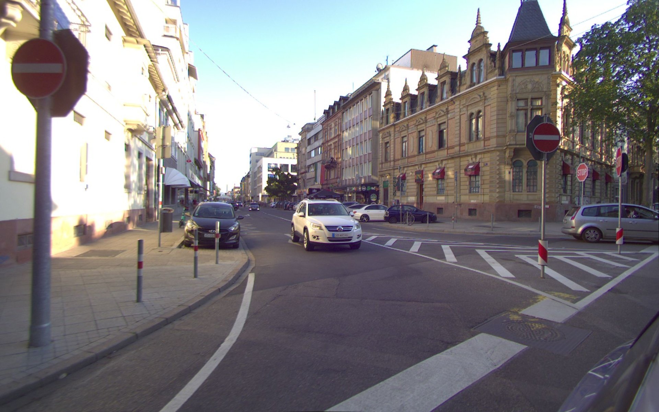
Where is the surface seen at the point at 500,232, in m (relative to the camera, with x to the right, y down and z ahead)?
(9.11, 1.52, 17.68)

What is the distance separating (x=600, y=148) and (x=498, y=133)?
14.2 meters

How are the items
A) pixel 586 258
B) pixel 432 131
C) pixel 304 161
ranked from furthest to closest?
pixel 304 161
pixel 432 131
pixel 586 258

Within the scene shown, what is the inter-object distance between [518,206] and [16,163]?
86.2ft

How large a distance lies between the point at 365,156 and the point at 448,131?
52.9 feet

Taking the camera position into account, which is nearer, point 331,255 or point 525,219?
point 331,255

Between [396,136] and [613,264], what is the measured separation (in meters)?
31.9

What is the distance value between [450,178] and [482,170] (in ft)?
12.7

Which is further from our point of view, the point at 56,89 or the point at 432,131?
the point at 432,131

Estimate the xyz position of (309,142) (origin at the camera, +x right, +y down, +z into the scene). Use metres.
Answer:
(-3.61, -12.91, 77.42)

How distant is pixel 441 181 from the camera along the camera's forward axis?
31012 mm

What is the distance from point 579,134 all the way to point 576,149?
2.54 meters

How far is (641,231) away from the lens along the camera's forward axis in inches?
515

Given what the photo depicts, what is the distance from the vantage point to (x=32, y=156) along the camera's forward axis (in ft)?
24.9

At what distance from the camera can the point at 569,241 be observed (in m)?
13.1

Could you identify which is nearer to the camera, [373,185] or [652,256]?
[652,256]

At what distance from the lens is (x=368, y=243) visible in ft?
40.4

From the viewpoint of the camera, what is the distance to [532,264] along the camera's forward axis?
24.7 ft

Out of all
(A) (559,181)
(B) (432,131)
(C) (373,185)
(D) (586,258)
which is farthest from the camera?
(C) (373,185)

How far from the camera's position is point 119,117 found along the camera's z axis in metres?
13.4

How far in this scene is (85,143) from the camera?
33.6 ft

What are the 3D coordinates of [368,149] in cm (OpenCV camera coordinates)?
(558, -657, 4419)

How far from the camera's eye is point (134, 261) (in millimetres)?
7573
